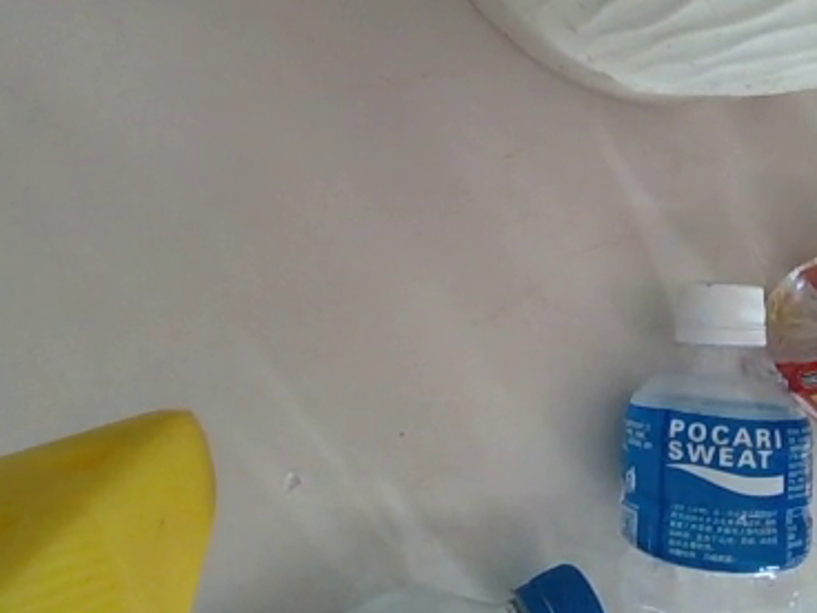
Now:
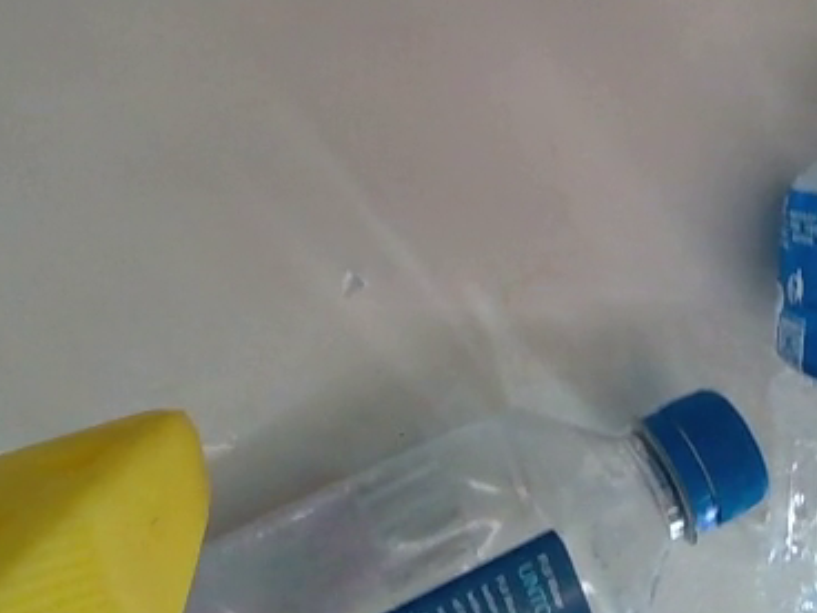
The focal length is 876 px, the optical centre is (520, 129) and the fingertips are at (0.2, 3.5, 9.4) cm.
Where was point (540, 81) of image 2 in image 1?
[441, 322]
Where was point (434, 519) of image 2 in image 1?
out of view
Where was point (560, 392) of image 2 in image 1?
[453, 569]
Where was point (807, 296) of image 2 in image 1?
[638, 486]
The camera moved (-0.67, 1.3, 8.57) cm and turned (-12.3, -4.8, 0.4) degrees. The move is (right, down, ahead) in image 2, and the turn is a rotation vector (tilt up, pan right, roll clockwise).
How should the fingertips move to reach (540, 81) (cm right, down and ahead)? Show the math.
Match in image 1: (441, 322)
Lens distortion: small
With the camera's turn undone = (441, 322) rotated by (12.3, 4.8, -0.4) degrees = (517, 131)
Disparity in y = 131 − 81 = 50 px
Pixels from centre = 131 − 129 = 2 px
Depth = (focal length × move down − pixels from centre × move ahead) ÷ disparity = (876 × 1.3 − 2 × 8.57) ÷ 50 = (1138.8 − 17.14) ÷ 50 = 1121.66 ÷ 50 = 22.4 cm
Right of the camera = (x − centre x) × depth ÷ focal length = (540 − 520) × 22.4 ÷ 876 = 0.5 cm
Down from the camera = (y − centre y) × depth ÷ focal length = (81 − 129) × 22.4 ÷ 876 = -1.2 cm
Offset = (right, down, depth) − fingertips = (0.5, -1.2, 22.4) − (0.2, 3.5, 9.4) = (0.3, -4.7, 13.0) cm
If I closed now, would that point be between the fingertips? no
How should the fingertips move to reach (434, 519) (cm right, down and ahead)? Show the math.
Match in image 1: out of view, so can't triangulate
Depth by eye ≈ 22.5 cm
Right of the camera = (x − centre x) × depth ÷ focal length = (434 − 520) × 22.5 ÷ 876 = -2.2 cm
Down from the camera = (y − centre y) × depth ÷ focal length = (519 − 129) × 22.5 ÷ 876 = 10.0 cm
Offset = (right, down, depth) − fingertips = (-2.2, 10.0, 22.5) − (0.2, 3.5, 9.4) = (-2.4, 6.5, 13.1) cm
If I closed now, would that point be between the fingertips? no
